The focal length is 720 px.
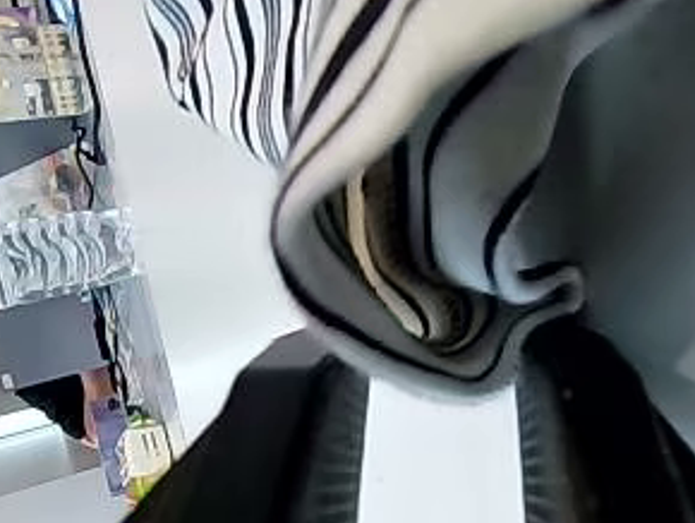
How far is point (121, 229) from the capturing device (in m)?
0.659

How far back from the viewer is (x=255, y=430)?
6.9cm

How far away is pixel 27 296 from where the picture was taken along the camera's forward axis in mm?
649

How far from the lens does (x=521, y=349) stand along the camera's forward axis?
84 mm

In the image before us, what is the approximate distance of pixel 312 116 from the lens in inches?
2.87

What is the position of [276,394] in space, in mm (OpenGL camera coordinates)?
(-7, -13, -73)

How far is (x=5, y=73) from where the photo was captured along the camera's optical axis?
0.680 meters

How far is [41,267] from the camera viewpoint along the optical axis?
25.54 inches

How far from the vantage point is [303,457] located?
0.067 m

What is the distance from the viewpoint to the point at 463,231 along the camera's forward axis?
7.9 centimetres
